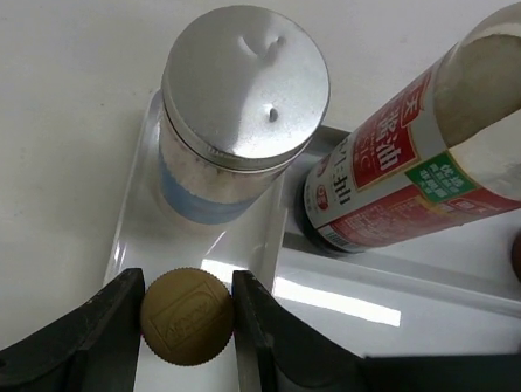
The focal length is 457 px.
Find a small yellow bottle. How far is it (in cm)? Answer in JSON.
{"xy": [185, 313], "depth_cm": 12.9}
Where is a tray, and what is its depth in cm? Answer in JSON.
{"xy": [129, 206], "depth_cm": 29.3}
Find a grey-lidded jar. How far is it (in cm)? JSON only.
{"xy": [239, 95], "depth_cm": 15.5}
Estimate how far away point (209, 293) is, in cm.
13.1
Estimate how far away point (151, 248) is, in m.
0.290
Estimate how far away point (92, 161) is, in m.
0.298
